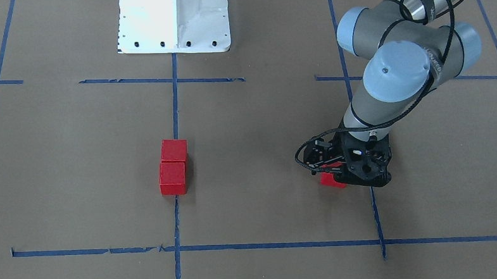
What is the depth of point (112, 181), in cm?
88.6
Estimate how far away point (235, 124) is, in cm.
95.9
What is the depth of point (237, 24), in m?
1.07
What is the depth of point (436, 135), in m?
0.97
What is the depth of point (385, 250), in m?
0.85
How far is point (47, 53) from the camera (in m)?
1.01
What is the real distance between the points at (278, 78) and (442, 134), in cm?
38.4
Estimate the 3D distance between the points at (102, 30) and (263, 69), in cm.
39.7
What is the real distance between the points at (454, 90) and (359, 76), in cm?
22.2
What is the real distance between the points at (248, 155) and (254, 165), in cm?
2.4
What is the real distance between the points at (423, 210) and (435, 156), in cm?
13.8
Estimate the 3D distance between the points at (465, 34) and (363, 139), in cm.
19.8
